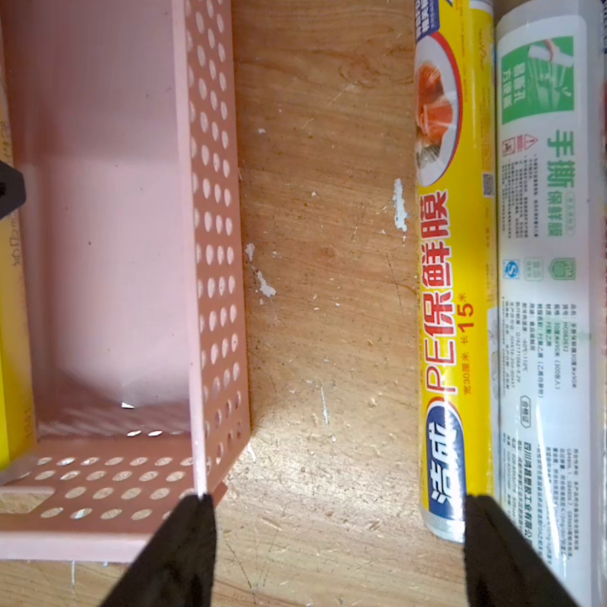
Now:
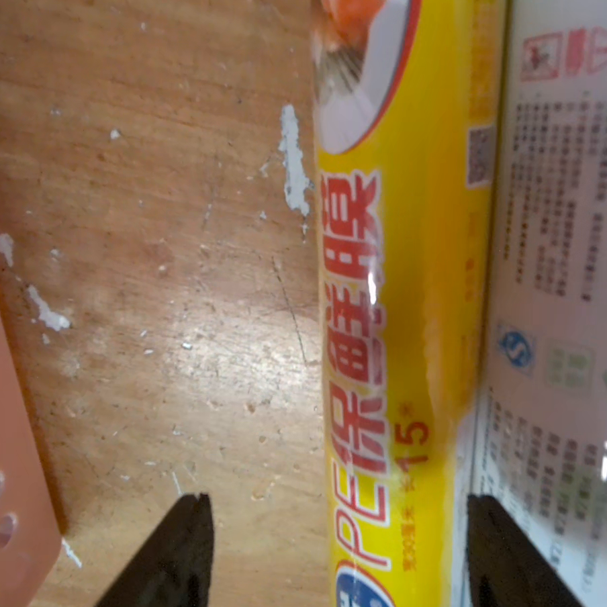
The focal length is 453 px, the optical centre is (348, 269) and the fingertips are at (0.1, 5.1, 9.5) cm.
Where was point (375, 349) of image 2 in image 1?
[447, 268]
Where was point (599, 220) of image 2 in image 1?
[536, 202]
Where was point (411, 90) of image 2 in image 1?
[458, 159]
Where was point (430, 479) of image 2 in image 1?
[476, 337]
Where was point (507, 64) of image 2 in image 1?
[496, 150]
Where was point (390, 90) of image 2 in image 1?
[450, 159]
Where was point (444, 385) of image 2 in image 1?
[480, 287]
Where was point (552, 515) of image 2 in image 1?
[536, 347]
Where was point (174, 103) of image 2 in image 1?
[343, 179]
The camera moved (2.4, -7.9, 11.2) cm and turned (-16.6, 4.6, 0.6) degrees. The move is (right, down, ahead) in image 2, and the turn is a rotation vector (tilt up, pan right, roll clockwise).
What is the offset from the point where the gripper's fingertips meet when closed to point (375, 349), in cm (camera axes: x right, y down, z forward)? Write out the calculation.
Match in image 1: (447, 268)
Lens distortion: small
With the camera's turn undone = (447, 268) rotated by (16.6, -4.6, -0.6) degrees = (412, 133)
Parallax in y = 133 − 349 = -216 px
Pixels from centre = 133 − 269 = -136 px
Depth = (focal length × move down − pixels from centre × move ahead) ÷ parallax = (453 × (-7.9) − (-136) × 11.2) ÷ (-216) = (-3578.7 − (-1523.2)) ÷ (-216) = -2055.5 ÷ (-216) = 9.5 cm
Right of the camera = (x − centre x) × depth ÷ focal length = (375 − 348) × 9.5 ÷ 453 = 0.6 cm
Down from the camera = (y − centre y) × depth ÷ focal length = (349 − 269) × 9.5 ÷ 453 = 1.7 cm
From the fingertips = (right, down, depth) − fingertips = (0.6, 1.7, 9.5) − (0.1, 5.1, 9.5) = (0.5, -3.4, 0.0) cm
Would closing now pinch that exact spot? no
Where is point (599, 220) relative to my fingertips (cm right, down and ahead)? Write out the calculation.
Match in image 1: (536, 202)
Lens distortion: small
With the camera's turn undone = (536, 202) rotated by (16.6, -4.6, -0.6) degrees = (508, 60)
Parallax in y = 60 − 220 = -160 px
Pixels from centre = 60 − 269 = -209 px
Depth = (focal length × move down − pixels from centre × move ahead) ÷ parallax = (453 × (-7.9) − (-209) × 11.2) ÷ (-160) = (-3578.7 − (-2340.8)) ÷ (-160) = -1237.9 ÷ (-160) = 7.7 cm
Right of the camera = (x − centre x) × depth ÷ focal length = (599 − 348) × 7.7 ÷ 453 = 4.3 cm
Down from the camera = (y − centre y) × depth ÷ focal length = (220 − 269) × 7.7 ÷ 453 = -0.8 cm
From the fingertips = (right, down, depth) − fingertips = (4.3, -0.8, 7.7) − (0.1, 5.1, 9.5) = (4.2, -5.9, -1.8) cm
Would closing now pinch that exact spot? no
